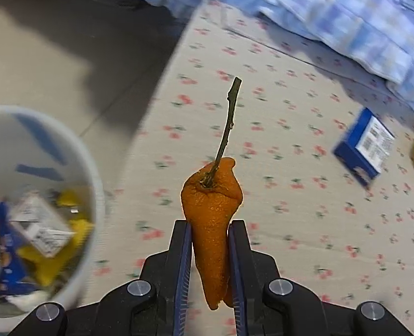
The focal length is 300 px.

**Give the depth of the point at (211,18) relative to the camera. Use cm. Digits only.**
37.3

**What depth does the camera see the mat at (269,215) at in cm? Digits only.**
26.2

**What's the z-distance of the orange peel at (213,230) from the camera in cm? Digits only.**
12.0

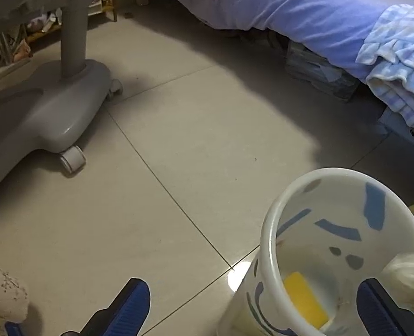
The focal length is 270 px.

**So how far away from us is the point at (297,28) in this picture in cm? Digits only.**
66.5

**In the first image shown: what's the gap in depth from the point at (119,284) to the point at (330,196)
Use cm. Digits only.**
10.1

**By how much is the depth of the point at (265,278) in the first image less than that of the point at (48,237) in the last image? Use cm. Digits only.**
46.3

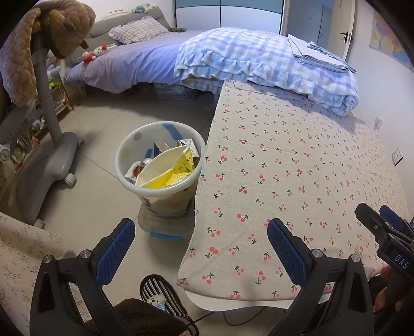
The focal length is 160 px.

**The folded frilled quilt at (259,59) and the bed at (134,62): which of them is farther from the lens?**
bed

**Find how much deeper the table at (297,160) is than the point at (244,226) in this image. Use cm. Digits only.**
7.8

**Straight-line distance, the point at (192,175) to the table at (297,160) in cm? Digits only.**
22.5

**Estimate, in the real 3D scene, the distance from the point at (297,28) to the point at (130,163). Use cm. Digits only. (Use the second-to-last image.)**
57.9

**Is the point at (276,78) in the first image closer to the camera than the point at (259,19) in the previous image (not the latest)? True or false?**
true

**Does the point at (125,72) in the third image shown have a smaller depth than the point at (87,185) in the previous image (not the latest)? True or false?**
false

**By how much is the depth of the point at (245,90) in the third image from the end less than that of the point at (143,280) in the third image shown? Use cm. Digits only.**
8.5

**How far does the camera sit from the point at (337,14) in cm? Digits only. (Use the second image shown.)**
55.6

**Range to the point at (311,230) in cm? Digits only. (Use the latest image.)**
20.7

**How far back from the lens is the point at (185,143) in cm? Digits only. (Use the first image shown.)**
26.9

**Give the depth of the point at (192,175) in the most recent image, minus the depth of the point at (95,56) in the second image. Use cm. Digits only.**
-74.9

